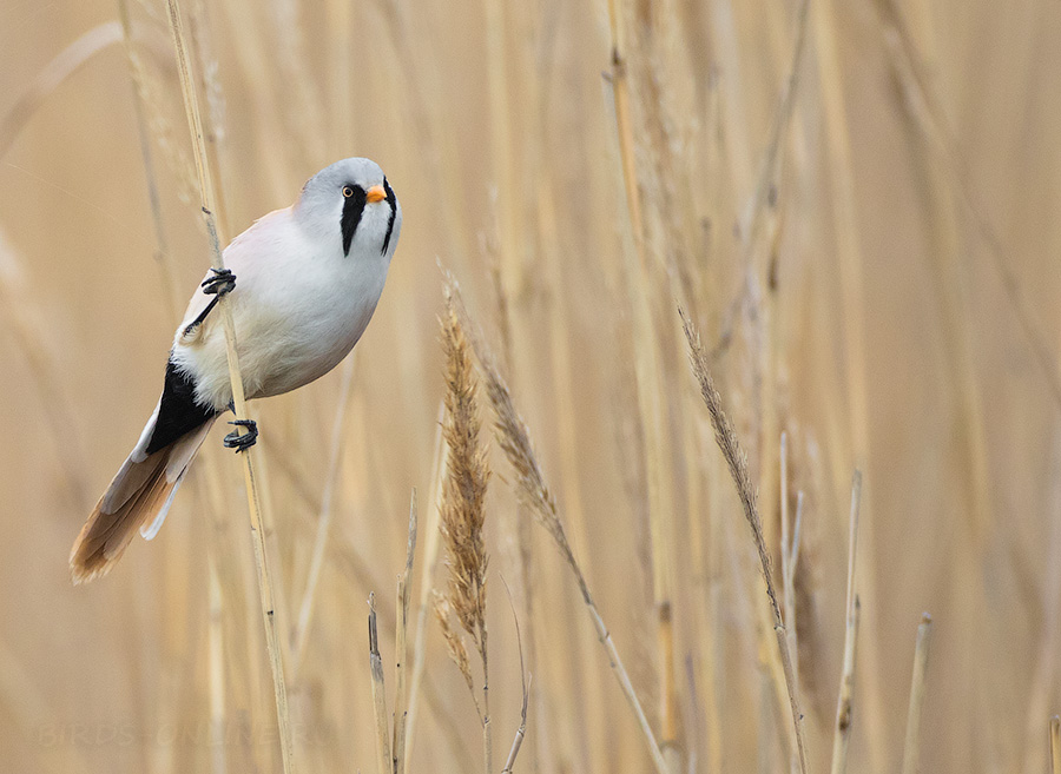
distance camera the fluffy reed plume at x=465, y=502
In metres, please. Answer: It's 0.435 metres away.
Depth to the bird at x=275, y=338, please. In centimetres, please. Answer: The camera is 38.4 centimetres from the bird at x=275, y=338.
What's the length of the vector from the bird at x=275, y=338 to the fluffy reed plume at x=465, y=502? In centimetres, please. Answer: Estimated: 8.4 centimetres.
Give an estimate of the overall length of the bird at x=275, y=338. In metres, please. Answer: About 0.137 metres.
